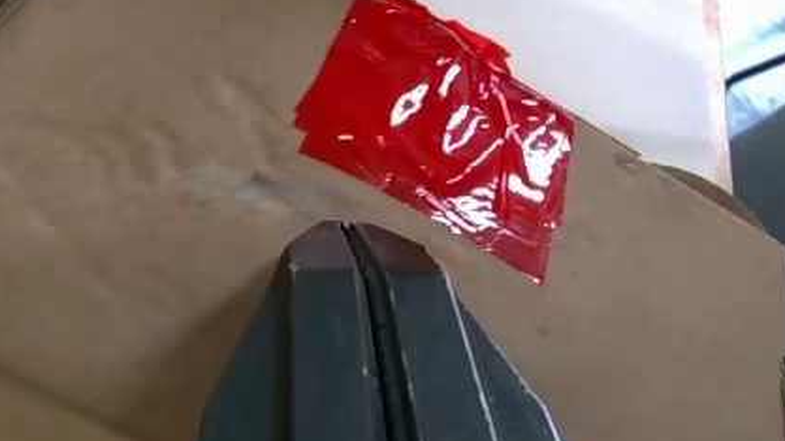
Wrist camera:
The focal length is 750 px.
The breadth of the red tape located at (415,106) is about 2 inches.
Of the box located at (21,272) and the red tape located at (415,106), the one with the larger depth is the red tape.
